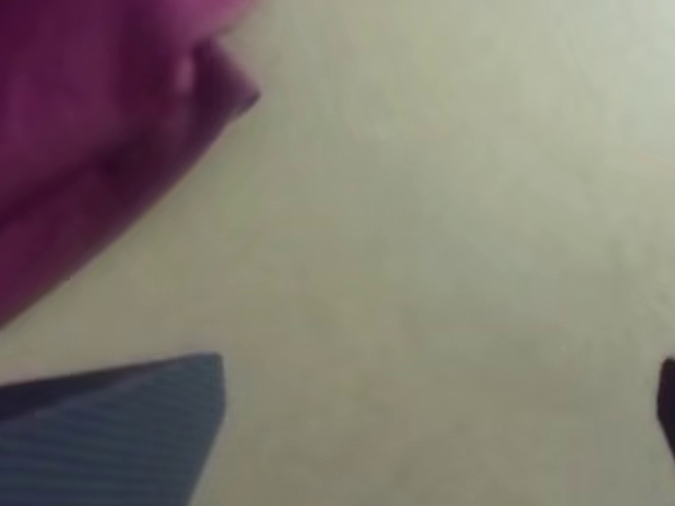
What depth would a depth sensor at the camera report for the spot at pixel (x=172, y=101)? (in mm) 179 millimeters.
Can you tell if the spot at pixel (x=248, y=20) is more than 130 millimeters away from the camera? Yes.
Is the spot at pixel (x=656, y=250) in excess of 100 millimeters from the lens? Yes.
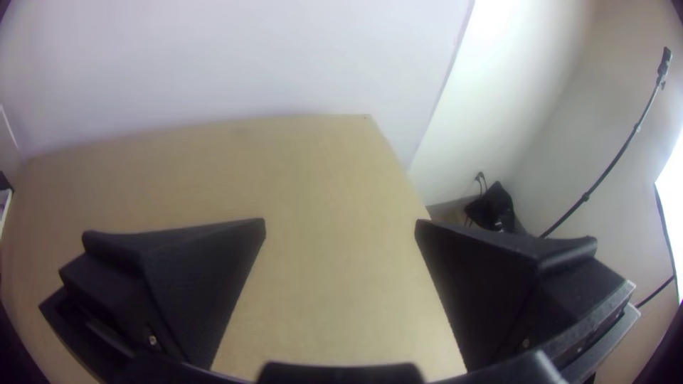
What depth would a depth sensor at the camera report for the spot at pixel (x=343, y=165)? (in mm) 461 millimeters.
Can you tell if the spot at pixel (x=321, y=266) is more than 200 millimeters away from the camera? Yes.
Is the spot at pixel (x=484, y=180) in excess of 600 millimeters from the lens? Yes.
